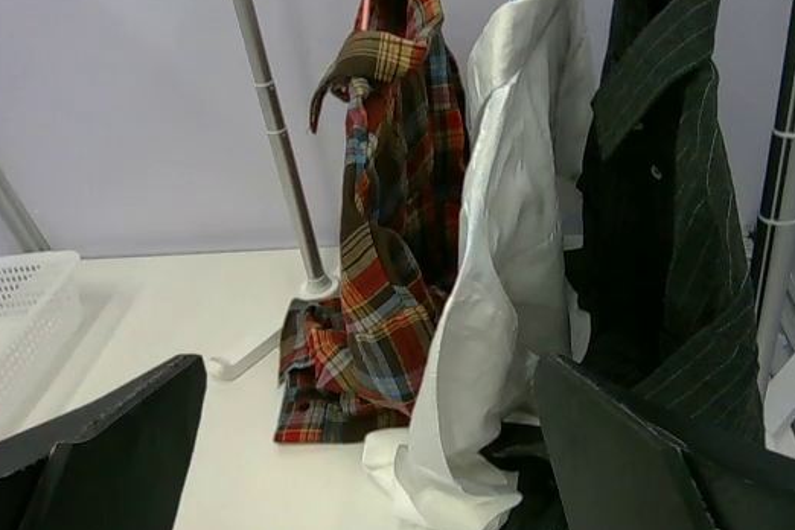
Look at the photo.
Prompt: Say whether the white shirt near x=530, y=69 is less than 100 millimetres from the pincer tips.
Response: no

